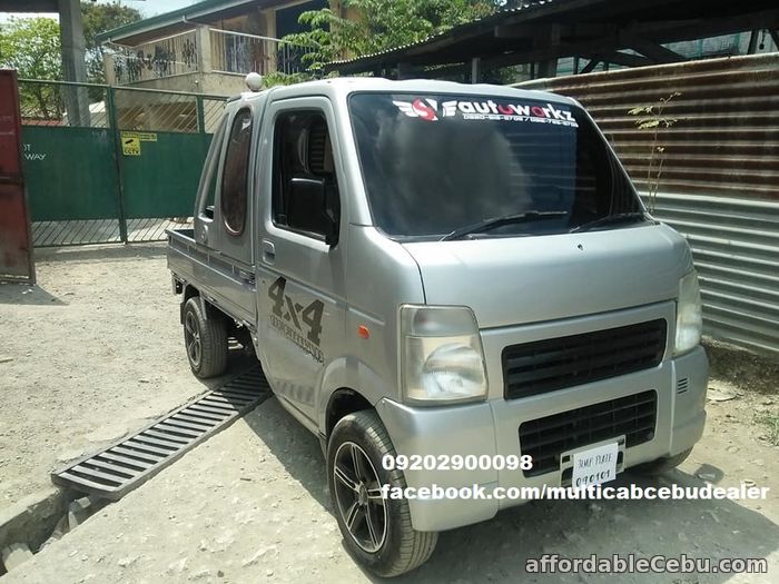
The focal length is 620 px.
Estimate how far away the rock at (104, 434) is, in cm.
414.8
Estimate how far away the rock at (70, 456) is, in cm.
386.7
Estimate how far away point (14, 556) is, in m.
3.18
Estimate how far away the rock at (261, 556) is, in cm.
288.7
